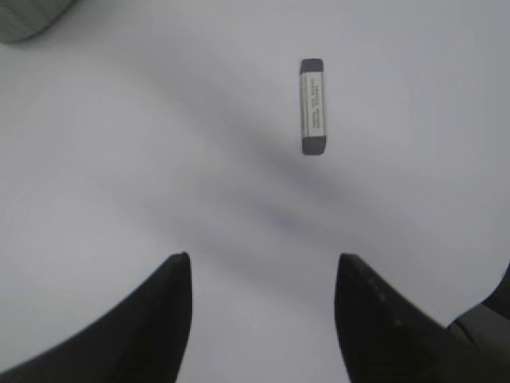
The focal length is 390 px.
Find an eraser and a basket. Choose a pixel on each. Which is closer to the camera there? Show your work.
Eraser: pixel (312, 106), depth ≈ 27.2 cm
Basket: pixel (32, 12), depth ≈ 22.8 cm
Depths: 22.8 < 27.2
Closer to the camera: basket
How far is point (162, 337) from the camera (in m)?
0.09
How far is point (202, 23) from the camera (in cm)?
27.1
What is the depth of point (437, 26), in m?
0.29
